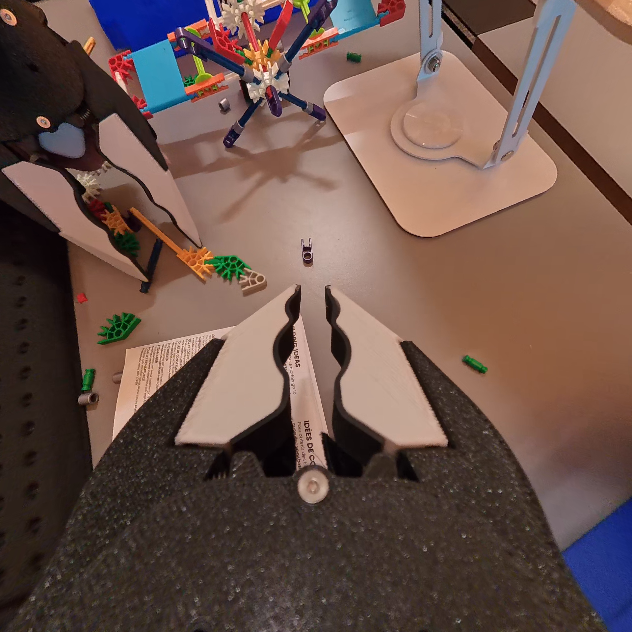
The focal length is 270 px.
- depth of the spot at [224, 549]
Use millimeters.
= 43
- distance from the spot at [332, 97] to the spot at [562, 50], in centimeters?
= 27.6
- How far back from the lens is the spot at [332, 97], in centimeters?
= 30.3
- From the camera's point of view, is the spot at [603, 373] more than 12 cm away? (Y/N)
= Y
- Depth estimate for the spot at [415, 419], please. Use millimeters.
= 68
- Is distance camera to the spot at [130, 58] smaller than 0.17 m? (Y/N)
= N
